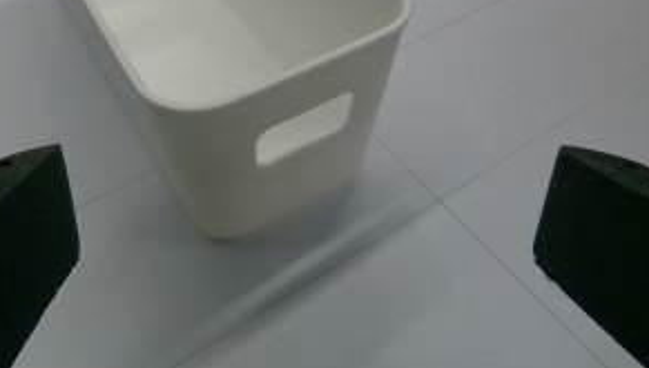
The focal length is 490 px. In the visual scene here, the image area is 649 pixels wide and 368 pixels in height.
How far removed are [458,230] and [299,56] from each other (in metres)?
0.12

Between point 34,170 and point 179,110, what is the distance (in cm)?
6.4

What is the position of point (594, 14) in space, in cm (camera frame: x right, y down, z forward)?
(16.5, -10.4, 32.0)

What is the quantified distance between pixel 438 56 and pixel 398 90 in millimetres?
37

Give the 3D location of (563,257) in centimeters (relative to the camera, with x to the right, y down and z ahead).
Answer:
(3.9, 1.2, 8.4)

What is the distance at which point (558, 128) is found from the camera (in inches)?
10.48

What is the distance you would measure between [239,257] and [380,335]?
2.72 inches

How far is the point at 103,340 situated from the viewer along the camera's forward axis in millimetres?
189

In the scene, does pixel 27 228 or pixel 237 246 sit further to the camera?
pixel 237 246

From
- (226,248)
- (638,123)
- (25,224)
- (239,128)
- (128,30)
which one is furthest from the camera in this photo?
(128,30)

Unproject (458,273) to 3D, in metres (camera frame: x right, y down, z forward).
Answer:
(0.058, 0.039, 0.216)

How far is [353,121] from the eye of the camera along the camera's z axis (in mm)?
193

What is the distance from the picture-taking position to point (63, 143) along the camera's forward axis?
0.25 m

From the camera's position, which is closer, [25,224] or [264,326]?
[25,224]

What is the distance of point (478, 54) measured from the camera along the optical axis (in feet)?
0.97

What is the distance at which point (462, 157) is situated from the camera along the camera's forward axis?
25.3 centimetres

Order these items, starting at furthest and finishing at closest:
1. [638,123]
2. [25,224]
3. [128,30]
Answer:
1. [128,30]
2. [638,123]
3. [25,224]

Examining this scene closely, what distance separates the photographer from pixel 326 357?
191 millimetres

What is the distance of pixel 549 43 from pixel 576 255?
259mm

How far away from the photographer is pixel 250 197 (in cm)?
19.1

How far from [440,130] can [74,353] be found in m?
0.20

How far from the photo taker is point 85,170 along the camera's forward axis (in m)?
0.24

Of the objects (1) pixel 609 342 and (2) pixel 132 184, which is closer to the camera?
(1) pixel 609 342
